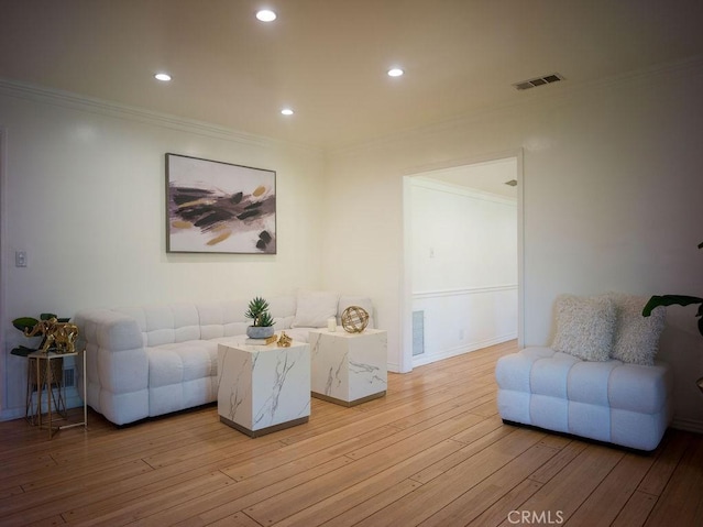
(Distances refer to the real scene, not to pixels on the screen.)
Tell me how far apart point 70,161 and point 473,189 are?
16.1 ft

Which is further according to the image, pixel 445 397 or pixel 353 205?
pixel 353 205

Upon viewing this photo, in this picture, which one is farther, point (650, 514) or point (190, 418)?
point (190, 418)

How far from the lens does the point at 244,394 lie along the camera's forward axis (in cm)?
341

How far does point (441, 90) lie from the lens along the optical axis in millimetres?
4007

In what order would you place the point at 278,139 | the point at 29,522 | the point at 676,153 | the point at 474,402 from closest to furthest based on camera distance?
the point at 29,522, the point at 676,153, the point at 474,402, the point at 278,139

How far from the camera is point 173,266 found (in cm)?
470

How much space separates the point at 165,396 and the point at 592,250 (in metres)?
3.59

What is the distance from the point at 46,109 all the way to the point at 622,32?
433cm

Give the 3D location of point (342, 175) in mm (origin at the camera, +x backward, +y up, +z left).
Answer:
(-5922, 1085, 109)

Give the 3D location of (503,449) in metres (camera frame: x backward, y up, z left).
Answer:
(-3.14, -1.21, -0.99)

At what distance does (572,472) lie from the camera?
279cm

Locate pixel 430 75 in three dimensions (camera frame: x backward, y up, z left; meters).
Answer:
(-3.68, 1.44, -0.61)

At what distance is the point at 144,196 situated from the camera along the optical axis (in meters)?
4.53

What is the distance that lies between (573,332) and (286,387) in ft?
7.13

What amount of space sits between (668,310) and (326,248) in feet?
12.2

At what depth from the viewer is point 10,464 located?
9.63 feet

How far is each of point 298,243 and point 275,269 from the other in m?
0.47

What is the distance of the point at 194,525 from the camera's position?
2.24 metres

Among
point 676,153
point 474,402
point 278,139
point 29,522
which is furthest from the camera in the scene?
point 278,139

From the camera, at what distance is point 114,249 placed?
4330 mm

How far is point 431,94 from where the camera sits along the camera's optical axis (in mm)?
4089

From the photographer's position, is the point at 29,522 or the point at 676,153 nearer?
the point at 29,522
